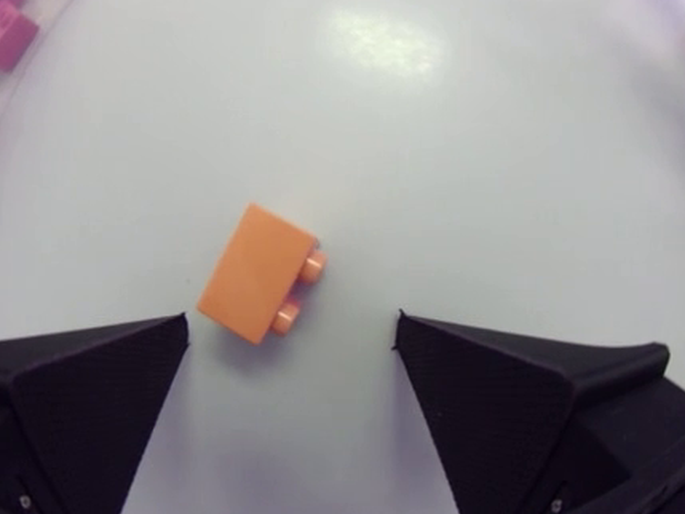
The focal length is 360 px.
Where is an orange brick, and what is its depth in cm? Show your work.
Position in the image: (259, 273)
Endpoints: (235, 334), (292, 224)
Span in pixels = sqrt((292 - 235)**2 + (334 - 224)**2) = 124 px
Actual span ~ 3.3 cm
Distance from the camera = focal length * actual span / span in pixels = 360 * 3.3 / 124 = 9.6 cm
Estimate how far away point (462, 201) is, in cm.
11.3
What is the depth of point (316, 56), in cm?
12.2
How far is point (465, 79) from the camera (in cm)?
11.5
